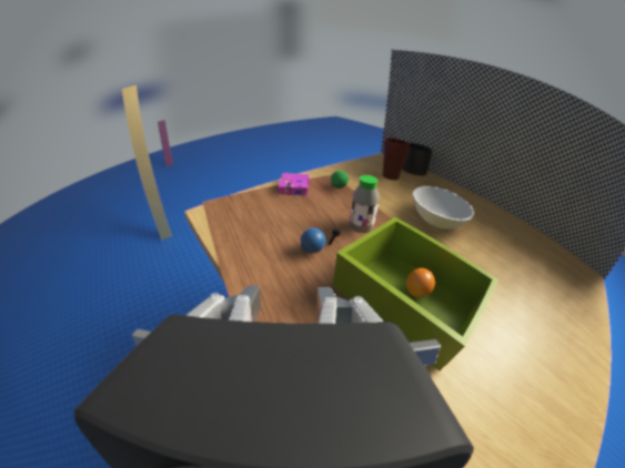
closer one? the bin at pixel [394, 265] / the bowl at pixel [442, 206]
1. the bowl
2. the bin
2
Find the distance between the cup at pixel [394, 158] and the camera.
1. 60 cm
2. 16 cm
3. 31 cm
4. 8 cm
1
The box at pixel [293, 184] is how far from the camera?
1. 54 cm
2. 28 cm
1
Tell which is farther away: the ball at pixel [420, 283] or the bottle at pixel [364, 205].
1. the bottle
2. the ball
1
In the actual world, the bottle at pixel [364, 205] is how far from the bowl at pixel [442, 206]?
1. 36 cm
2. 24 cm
2
